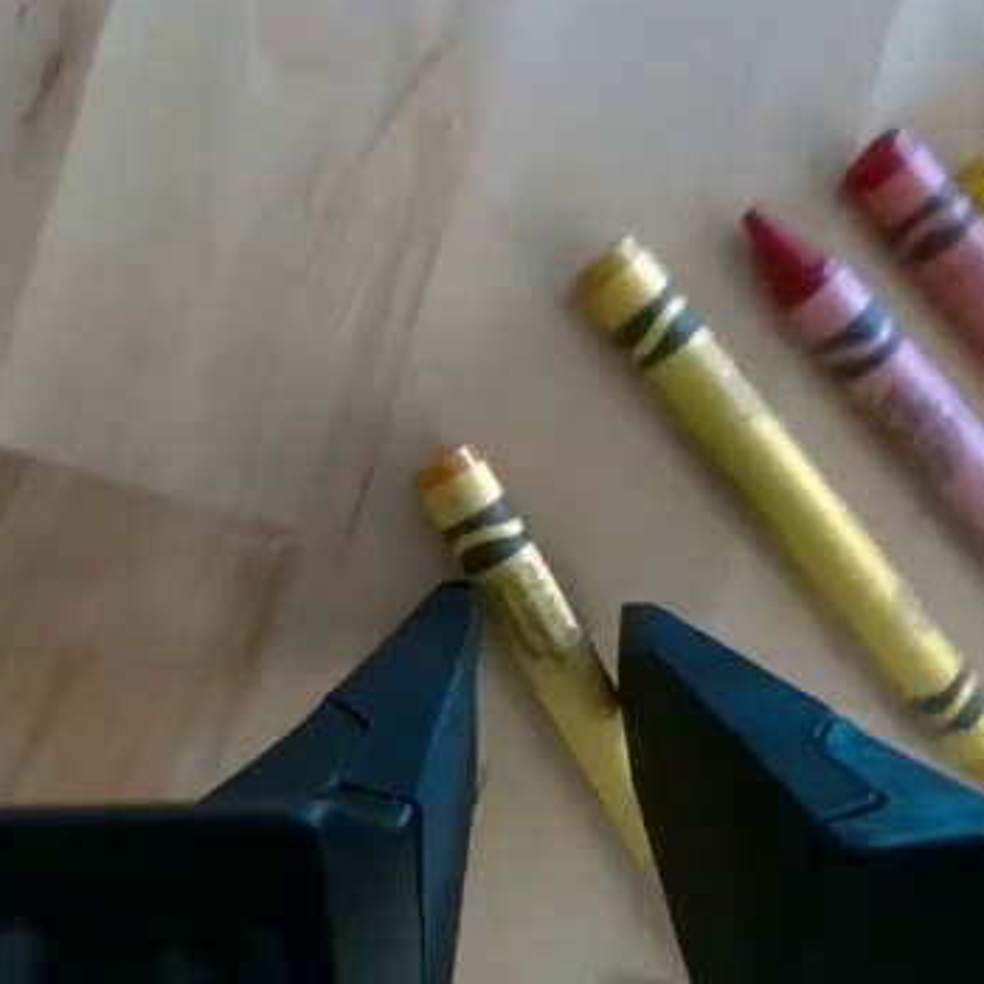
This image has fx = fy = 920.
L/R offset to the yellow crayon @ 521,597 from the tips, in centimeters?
0.6 centimetres to the left
